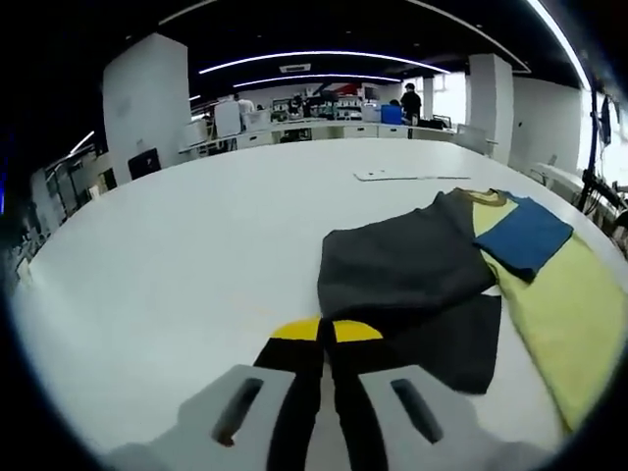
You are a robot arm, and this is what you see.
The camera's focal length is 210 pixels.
Q: is the camera less than 10 in away from the thin flat strip near (412, 178)
A: No
Q: What's the range from the camera to point (298, 101)? Answer in a sentence.
A: It's about 191.7 in away.
Q: What's the front-to-back distance from the huge white table near (186, 245) to the person near (410, 100), relative to the camera? Answer in a sentence.
A: It's 130.4 in deeper.
Q: does point (238, 172) exceed 30 in in distance from the camera
A: No
Q: What's the distance from my viewpoint to point (479, 350)? Answer in a sentence.
A: That's 3.6 in.
Q: Can you tell if point (462, 330) is more than 3 in away from the camera?
A: Yes
Q: Is point (426, 76) set back farther from the camera than point (222, 275)?
A: Yes
